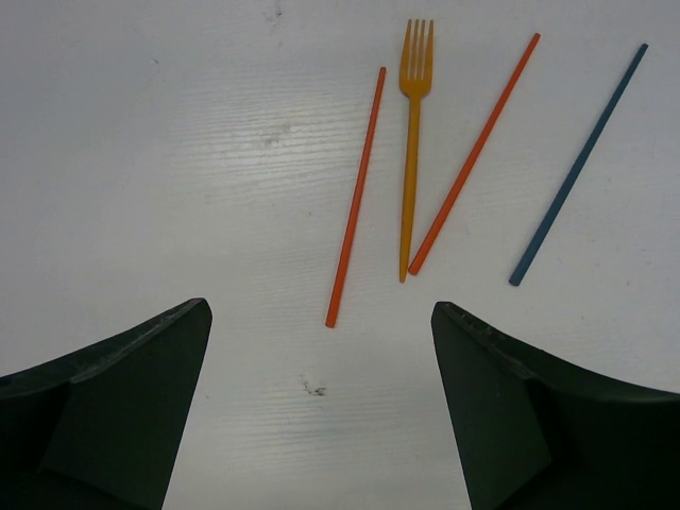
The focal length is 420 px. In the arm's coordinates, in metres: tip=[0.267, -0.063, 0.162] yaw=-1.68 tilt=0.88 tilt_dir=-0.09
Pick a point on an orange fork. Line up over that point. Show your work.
Orange fork: pixel (411, 149)
Where the gripper would land: (334, 284)
Gap right in the image ≈ 0.054 m
Gap up in the image ≈ 0.095 m
Image right, in the arm's axes = (cos(yaw), sin(yaw)) = (cos(-1.68), sin(-1.68)) = (-0.109, -0.994)
Image up, in the arm's axes = (-sin(yaw), cos(yaw)) = (0.994, -0.109)
Move = gap right × image right + gap up × image up = 0.054 × (-0.109, -0.994) + 0.095 × (0.994, -0.109) = (0.089, -0.064) m
Target = tip + move = (0.267, -0.063) + (0.089, -0.064) = (0.356, -0.127) m
Distance to move = √(0.089² + (-0.064)²) = 0.110 m
Lined up before moving (within 0.02 m)? 0.110 ≥ 0.02, so no
